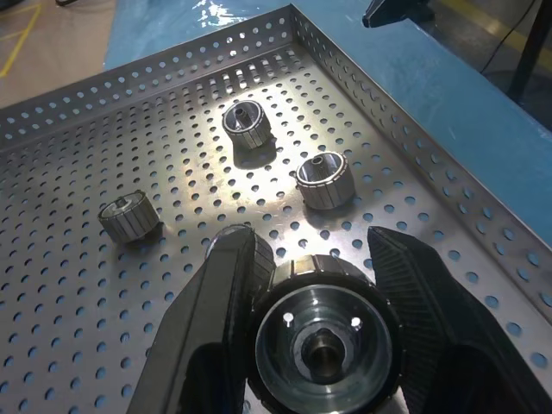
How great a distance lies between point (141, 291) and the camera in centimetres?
21.1

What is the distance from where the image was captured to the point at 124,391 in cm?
17.6

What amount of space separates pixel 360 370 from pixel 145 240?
19.7 cm

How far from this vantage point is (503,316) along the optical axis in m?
0.161

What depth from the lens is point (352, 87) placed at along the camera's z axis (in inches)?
10.47

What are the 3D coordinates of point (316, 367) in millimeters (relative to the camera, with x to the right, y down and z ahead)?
(9, 35, 74)

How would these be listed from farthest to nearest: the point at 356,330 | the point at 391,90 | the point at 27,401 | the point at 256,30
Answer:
the point at 256,30, the point at 391,90, the point at 27,401, the point at 356,330

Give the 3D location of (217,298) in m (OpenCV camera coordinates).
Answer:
(-0.012, 0.018, 0.067)

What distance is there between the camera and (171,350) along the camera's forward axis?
2.39 inches

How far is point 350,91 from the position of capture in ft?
0.901

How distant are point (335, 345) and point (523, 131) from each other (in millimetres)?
237

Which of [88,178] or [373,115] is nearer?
[373,115]

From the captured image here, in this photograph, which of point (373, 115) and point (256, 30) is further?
point (256, 30)

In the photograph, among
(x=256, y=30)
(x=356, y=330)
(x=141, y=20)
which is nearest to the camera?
(x=356, y=330)

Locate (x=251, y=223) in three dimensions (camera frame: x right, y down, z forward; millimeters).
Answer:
(-16, 9, 226)

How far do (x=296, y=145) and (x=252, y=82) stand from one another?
0.105 meters

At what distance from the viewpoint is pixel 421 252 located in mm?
78

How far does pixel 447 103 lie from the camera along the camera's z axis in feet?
0.861

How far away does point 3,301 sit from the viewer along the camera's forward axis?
9.07 inches

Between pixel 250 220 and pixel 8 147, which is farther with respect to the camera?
pixel 8 147

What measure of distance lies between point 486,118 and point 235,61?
24.1 centimetres

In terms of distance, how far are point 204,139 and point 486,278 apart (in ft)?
0.751

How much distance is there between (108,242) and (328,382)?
0.215 metres
